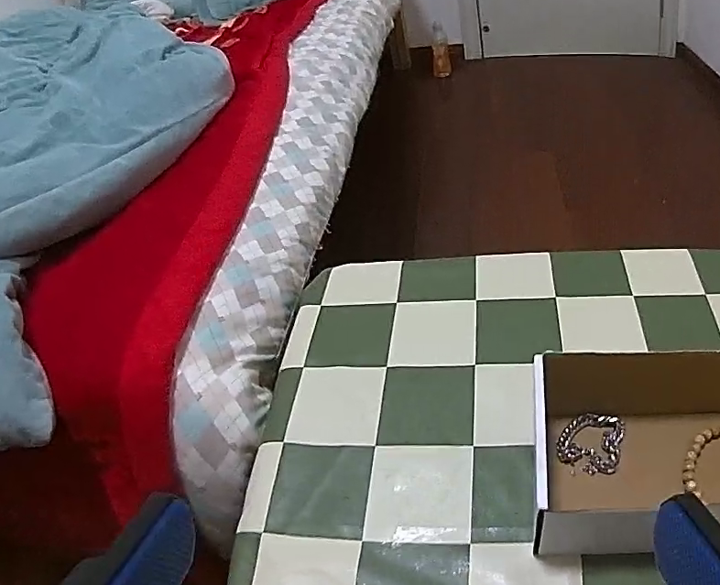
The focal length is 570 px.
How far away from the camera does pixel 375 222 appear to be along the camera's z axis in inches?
54.55

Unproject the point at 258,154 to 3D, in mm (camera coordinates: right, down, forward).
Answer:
(-141, -190, 751)

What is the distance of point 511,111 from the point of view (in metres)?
1.745

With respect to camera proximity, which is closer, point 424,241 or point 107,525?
point 107,525

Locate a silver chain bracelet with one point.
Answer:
(589, 441)

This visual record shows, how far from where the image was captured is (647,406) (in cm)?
36.9

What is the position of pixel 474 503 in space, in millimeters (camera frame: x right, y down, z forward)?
(76, 144, 358)

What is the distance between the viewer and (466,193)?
1416 millimetres

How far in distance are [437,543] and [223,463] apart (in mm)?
207

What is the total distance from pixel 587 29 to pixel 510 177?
1.100 metres

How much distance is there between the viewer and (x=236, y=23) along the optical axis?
1487 mm

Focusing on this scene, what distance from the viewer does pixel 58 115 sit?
2.338ft

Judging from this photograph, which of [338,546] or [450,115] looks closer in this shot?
[338,546]

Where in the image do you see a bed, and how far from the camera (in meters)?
(49, 223), 0.580 meters

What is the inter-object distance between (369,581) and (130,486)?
27.1 cm

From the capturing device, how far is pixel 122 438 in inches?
18.12

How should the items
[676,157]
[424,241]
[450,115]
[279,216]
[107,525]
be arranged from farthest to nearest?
[450,115], [676,157], [424,241], [279,216], [107,525]

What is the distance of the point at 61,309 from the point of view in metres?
0.529

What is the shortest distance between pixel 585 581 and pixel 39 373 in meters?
0.481
